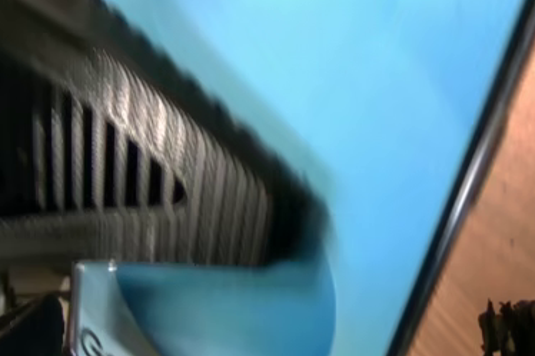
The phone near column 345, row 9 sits 6.5 cm from the gripper's fingertips.
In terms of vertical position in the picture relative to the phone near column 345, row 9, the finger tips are further down.
